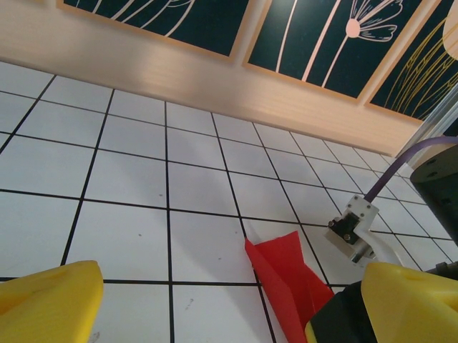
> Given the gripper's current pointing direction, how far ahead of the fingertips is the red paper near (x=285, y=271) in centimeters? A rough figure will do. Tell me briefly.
Approx. 18 cm.
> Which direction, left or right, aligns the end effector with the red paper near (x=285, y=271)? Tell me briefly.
Right!
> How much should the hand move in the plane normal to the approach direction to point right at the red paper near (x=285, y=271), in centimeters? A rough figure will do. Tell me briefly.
Move 7 cm right and 18 cm down.
